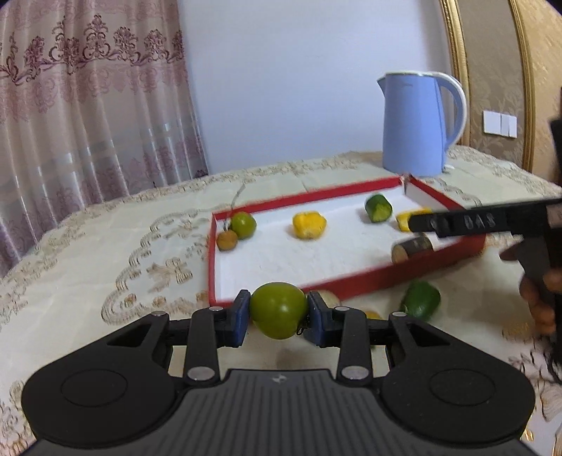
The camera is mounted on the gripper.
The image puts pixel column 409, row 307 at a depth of 18.2 cm.
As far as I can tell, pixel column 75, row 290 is 28.5 cm from the camera.
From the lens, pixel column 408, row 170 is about 50.8 cm away.
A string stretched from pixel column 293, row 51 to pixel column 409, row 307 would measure 121.7 cm.
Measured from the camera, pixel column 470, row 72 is 65.5 cm away.
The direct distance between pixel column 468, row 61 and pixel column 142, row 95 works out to 137.3 cm.
